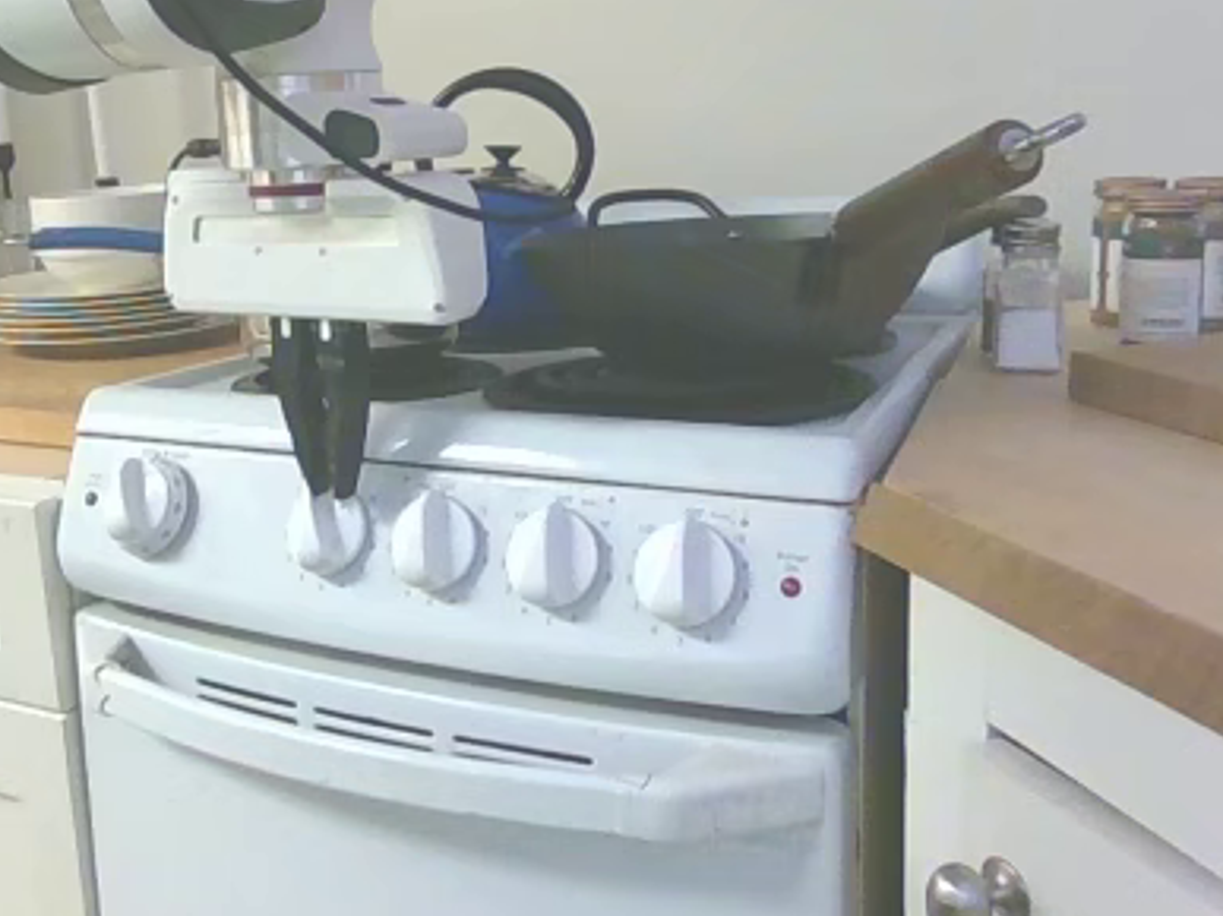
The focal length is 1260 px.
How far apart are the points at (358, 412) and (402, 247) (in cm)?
11.0
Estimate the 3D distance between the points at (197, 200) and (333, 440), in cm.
15.1
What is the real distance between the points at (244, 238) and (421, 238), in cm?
12.4
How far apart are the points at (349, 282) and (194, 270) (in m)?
0.111
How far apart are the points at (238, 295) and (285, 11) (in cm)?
17.4
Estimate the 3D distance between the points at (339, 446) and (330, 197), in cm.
13.5
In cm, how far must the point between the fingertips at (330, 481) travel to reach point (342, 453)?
2.2
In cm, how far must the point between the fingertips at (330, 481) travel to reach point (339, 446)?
2.6
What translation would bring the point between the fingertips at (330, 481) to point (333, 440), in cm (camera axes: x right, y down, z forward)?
0.4, -2.4, -2.0
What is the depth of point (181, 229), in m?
0.692
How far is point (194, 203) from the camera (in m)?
0.684
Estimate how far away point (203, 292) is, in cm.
68.9
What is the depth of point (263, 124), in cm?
61.4
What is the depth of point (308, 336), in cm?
66.4
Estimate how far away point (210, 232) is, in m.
0.684
